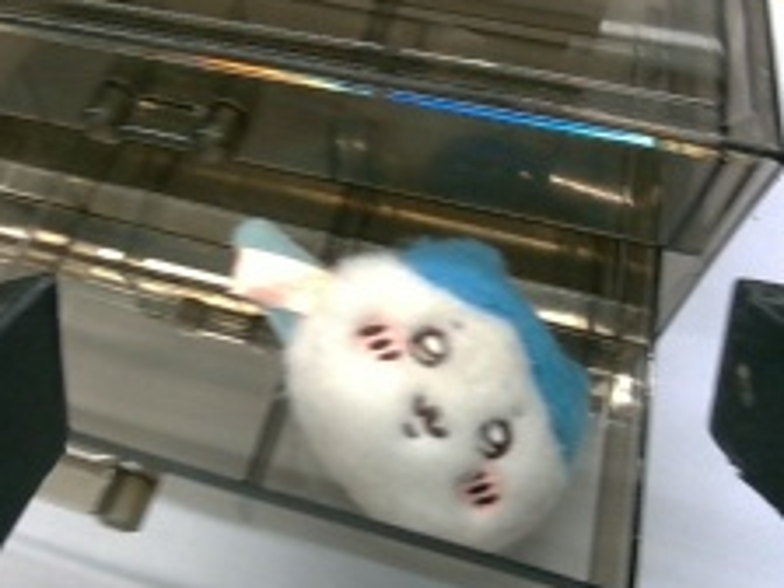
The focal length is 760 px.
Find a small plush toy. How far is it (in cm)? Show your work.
Pixel: (439, 390)
Opposite edges: (306, 436), (510, 288)
Size in pixels = sqrt((510 - 306)^2 + (436 - 288)^2) = 252 px
Actual size: about 5.1 cm
Distance = focal length * actual size / size in pixels = 760 * 5.1 / 252 = 15.4 cm
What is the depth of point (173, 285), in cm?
24.1
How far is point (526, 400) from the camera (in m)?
0.146
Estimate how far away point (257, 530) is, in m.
0.198
